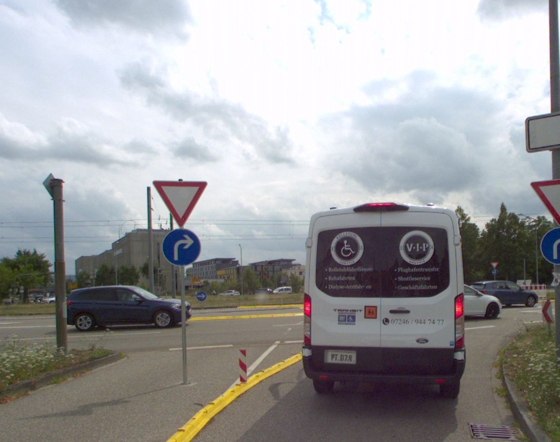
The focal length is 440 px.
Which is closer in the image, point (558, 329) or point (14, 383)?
point (14, 383)

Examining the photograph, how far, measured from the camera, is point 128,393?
6375 millimetres

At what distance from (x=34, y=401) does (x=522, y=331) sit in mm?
11003

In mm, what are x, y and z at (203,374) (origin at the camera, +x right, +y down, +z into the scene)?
(-1287, 2576, 7387)

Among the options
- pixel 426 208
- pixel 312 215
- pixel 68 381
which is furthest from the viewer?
pixel 68 381

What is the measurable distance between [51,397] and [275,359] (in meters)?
3.99

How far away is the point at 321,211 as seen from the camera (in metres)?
5.54

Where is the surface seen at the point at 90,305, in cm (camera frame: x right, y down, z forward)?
(-657, 303, 1613)

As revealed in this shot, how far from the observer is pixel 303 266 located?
4.77 meters

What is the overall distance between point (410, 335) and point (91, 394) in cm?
469

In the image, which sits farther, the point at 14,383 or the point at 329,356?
the point at 14,383

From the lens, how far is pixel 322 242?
5.28 m

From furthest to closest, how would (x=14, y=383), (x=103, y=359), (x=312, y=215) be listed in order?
(x=103, y=359) > (x=14, y=383) > (x=312, y=215)

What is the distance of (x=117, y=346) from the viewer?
39.0 feet

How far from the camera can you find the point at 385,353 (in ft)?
16.0

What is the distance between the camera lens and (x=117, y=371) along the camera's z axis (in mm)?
8200

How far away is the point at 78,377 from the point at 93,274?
66.3 meters

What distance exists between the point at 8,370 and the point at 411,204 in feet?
22.6

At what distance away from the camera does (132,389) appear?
6.58 meters

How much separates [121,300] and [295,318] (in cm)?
664

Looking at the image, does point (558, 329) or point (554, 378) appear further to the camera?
point (558, 329)

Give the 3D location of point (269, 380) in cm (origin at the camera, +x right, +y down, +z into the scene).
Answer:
(-15, 253, 682)

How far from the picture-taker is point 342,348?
503 centimetres
